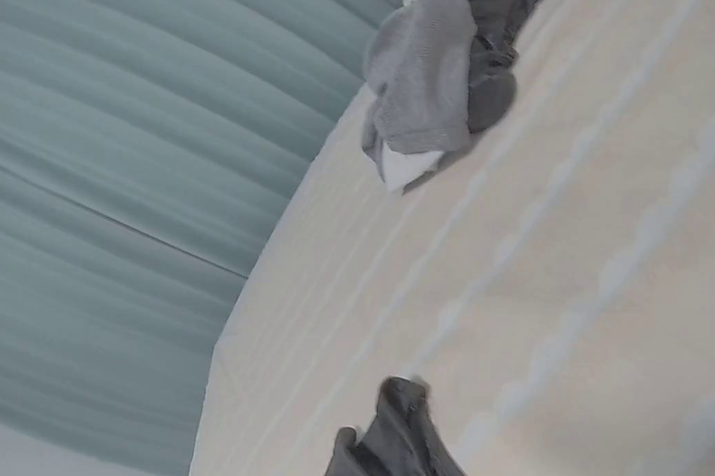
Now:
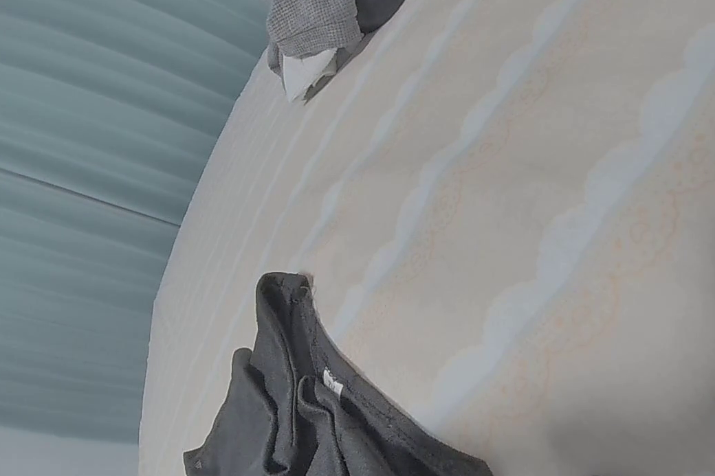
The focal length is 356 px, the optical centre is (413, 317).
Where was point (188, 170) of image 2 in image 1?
[257, 225]
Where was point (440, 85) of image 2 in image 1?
[571, 221]
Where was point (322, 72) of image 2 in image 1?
[425, 168]
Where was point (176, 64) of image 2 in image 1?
[254, 123]
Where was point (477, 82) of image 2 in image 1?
[614, 230]
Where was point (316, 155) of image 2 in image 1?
[425, 257]
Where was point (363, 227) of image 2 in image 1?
[491, 354]
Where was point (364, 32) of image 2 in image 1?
[472, 135]
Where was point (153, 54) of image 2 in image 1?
[233, 111]
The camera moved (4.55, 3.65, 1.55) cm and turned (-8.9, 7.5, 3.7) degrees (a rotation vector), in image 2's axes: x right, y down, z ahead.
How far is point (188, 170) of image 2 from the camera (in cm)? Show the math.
Match in image 1: (257, 225)
Lens distortion: too large to triangulate
Estimated depth ≈ 125.1 cm
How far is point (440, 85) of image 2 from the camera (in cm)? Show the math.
Match in image 1: (571, 221)
Lens distortion: too large to triangulate
Estimated depth ≈ 17.0 cm
